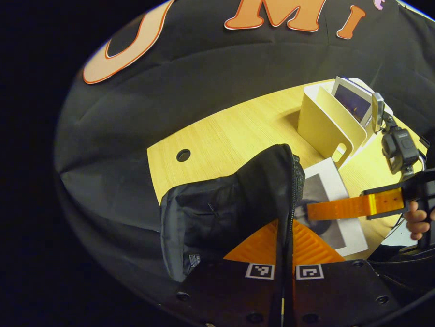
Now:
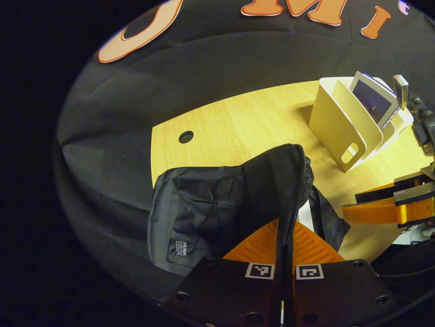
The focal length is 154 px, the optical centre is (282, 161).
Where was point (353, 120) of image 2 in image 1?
[337, 122]
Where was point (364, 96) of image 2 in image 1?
[345, 98]
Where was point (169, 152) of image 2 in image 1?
[170, 171]
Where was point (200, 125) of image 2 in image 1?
[195, 142]
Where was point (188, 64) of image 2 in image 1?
[177, 83]
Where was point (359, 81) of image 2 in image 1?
[339, 85]
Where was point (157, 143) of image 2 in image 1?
[155, 163]
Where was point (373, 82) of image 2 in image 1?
[353, 85]
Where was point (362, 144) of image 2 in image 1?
[348, 143]
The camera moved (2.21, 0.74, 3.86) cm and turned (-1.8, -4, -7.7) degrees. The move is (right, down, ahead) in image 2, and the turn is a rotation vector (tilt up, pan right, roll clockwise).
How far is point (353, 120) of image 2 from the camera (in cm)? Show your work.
Same point in image 1: (337, 122)
Lens distortion: too large to triangulate
Depth ≈ 41.5 cm
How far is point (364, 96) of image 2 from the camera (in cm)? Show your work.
Same point in image 1: (345, 98)
Lens distortion: too large to triangulate
Depth ≈ 37.1 cm
